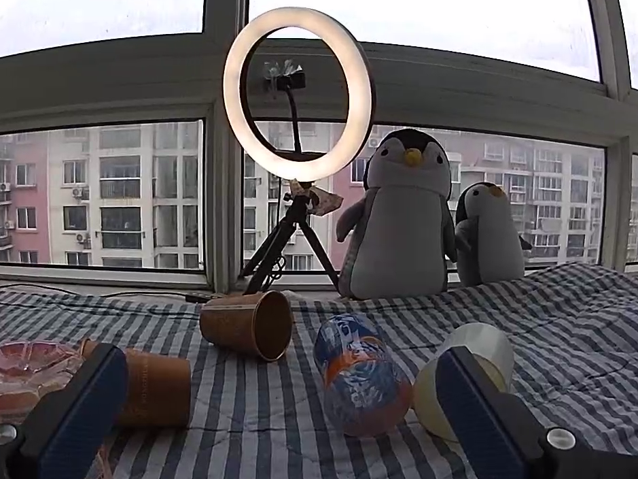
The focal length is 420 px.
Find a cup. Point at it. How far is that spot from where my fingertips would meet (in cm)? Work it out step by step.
Where the fingertips would meet: at (283, 348), depth ≈ 12.9 cm
Cup: at (245, 324), depth ≈ 41.3 cm
Forward = object depth − fingertip depth = 41.3 − 12.9 = 28.4 cm
Right of the fingertips ≈ -3.5 cm
Down from the fingertips ≈ 5.5 cm
Distance = √(forward² + right² + down²) = √(28.4² + (-3.5)² + 5.5²) = 29.1 cm
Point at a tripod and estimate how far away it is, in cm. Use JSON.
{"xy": [264, 259], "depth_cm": 63.2}
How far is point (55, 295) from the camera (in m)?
0.60
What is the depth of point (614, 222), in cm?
74.9
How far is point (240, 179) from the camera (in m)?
0.74
